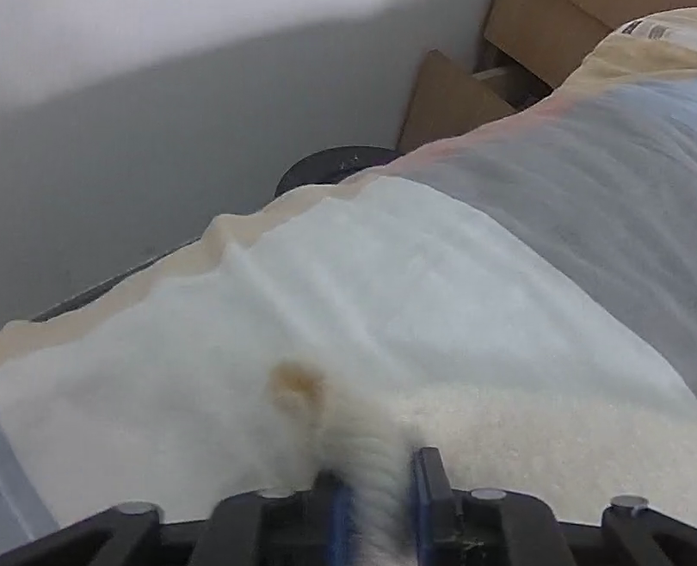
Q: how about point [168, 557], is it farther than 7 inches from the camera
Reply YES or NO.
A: NO
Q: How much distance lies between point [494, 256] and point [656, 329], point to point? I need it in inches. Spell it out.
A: three inches
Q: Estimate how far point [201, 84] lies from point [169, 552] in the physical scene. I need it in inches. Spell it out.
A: twenty-eight inches
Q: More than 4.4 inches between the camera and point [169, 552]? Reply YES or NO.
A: NO
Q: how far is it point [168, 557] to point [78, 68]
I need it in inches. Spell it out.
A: twenty-five inches
